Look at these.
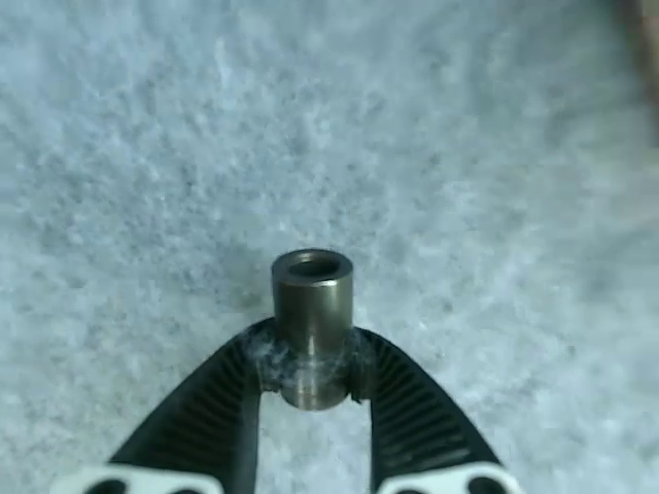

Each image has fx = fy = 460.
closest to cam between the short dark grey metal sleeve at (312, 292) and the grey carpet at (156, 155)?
the short dark grey metal sleeve

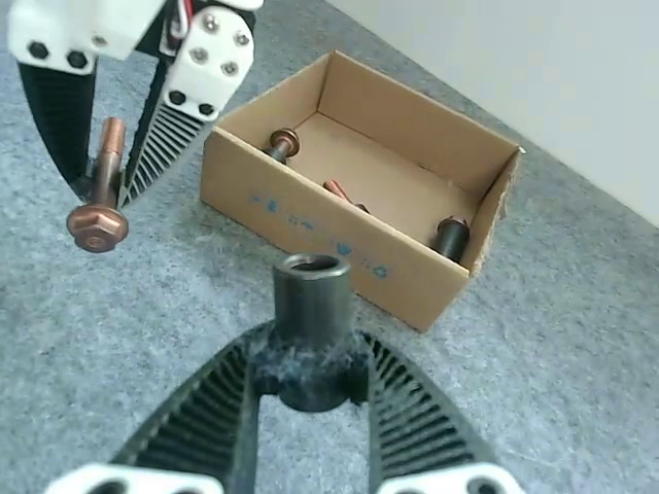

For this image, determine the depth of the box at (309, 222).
23.7 centimetres

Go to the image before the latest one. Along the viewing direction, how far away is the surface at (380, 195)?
12.0 centimetres

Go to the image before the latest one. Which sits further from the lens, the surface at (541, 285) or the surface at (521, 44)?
the surface at (541, 285)

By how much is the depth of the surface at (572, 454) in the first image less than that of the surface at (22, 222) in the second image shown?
7.4 centimetres

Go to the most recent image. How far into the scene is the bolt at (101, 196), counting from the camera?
18.1 centimetres

